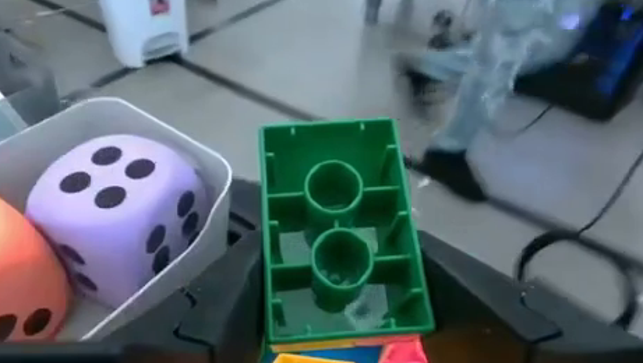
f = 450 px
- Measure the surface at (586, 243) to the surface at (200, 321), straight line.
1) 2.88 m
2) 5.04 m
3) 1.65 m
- 3)
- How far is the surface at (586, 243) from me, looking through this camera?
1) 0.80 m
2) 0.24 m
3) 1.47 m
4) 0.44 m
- 3)
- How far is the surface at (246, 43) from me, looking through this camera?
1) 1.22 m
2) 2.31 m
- 2)
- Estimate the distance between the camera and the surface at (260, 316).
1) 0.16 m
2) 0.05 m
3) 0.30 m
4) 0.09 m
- 4)
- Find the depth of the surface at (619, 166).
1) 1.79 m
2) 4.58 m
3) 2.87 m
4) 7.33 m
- 1)
